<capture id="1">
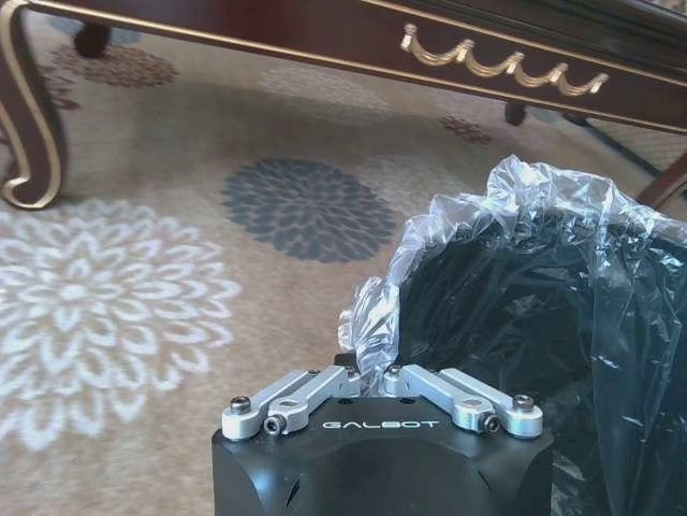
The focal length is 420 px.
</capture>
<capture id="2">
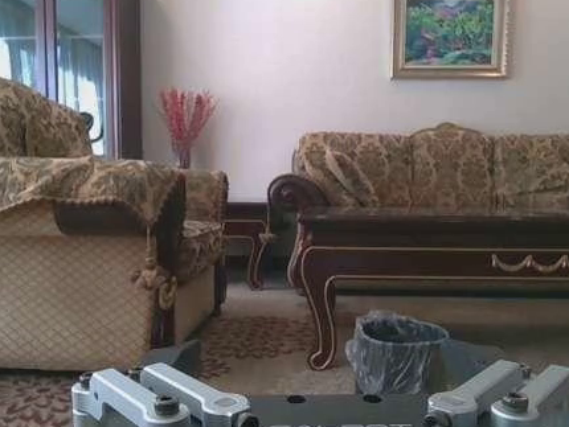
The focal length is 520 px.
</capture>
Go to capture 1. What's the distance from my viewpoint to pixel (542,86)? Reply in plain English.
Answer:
800 millimetres or so.
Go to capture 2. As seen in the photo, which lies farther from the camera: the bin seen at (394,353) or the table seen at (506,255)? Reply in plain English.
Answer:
It would be the table.
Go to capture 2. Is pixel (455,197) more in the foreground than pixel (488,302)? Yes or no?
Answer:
No
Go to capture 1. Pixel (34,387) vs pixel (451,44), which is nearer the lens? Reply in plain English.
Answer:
Pretty sure it's pixel (34,387).
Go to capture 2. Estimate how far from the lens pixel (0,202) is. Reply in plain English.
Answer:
1368 millimetres from the camera.
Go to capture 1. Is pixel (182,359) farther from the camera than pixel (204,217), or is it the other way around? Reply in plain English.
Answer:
The farther one is pixel (204,217).
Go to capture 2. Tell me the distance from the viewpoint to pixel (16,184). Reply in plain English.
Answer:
Maybe 1378 millimetres.
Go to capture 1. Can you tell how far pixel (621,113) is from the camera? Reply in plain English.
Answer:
I'd estimate 910 millimetres.
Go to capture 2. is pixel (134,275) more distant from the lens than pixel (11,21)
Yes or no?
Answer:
No
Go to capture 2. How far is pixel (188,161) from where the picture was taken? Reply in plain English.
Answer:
Approximately 3523 millimetres.
